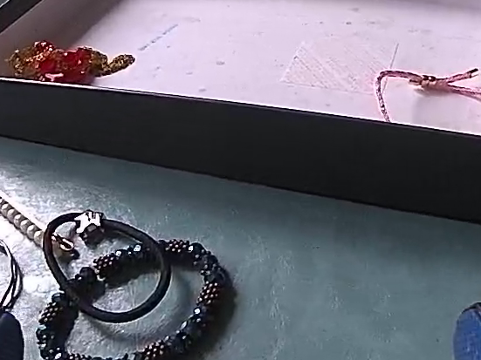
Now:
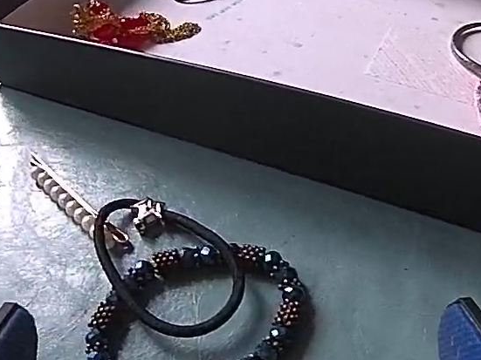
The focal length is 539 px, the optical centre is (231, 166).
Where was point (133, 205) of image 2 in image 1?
[76, 218]
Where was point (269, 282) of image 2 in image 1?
[193, 270]
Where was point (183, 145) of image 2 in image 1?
[120, 163]
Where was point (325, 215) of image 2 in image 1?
[243, 209]
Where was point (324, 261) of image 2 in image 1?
[243, 247]
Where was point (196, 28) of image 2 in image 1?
[130, 58]
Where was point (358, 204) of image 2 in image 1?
[273, 196]
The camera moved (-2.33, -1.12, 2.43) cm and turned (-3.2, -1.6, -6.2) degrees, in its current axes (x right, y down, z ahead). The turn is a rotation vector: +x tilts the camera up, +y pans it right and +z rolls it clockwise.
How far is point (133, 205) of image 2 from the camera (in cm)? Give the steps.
In image 1: (76, 218)
Lens distortion: too large to triangulate
Depth ~ 19.0 cm
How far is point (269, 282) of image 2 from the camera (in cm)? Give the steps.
In image 1: (193, 270)
Lens distortion: small
Without the rotation = (193, 270) rotated by (3.2, 1.6, 6.2) degrees = (199, 235)
Disparity in x = 199 - 269 = -70 px
Pixels from centre = 199 - 231 = -32 px
Depth = (focal length * move right - pixels from centre * move ahead) / disparity = (539 * (-2.33) - (-32) * 2.43) / (-70) = (-1255.87 - (-77.76)) / (-70) = -1178.11 / (-70) = 16.8 cm
